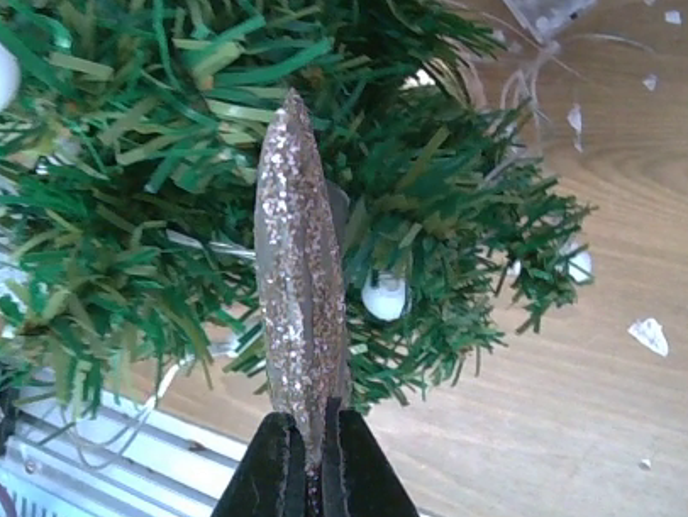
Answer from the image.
What's the camera's distance to point (x=658, y=156), in mm? Digits only.
315

Next: depth of point (x=426, y=348) minus depth of point (x=261, y=109). Use mm. Digits only.
67

What's the z-distance of point (x=517, y=43) from the camera, in mm? Digits only.
337

What's the camera's distance to point (x=475, y=307), in mm? Digits only.
188

What's the z-distance of point (x=449, y=143) from the camera, in mm? Digits only.
160

Point (x=282, y=270) — depth, in mm? Digits only.
92

Can you measure point (x=426, y=348) to point (x=261, y=109), in mm? Digits only.
94

Let me check the distance from point (x=517, y=43) to point (x=449, y=143). Use mm. Digits only.
205

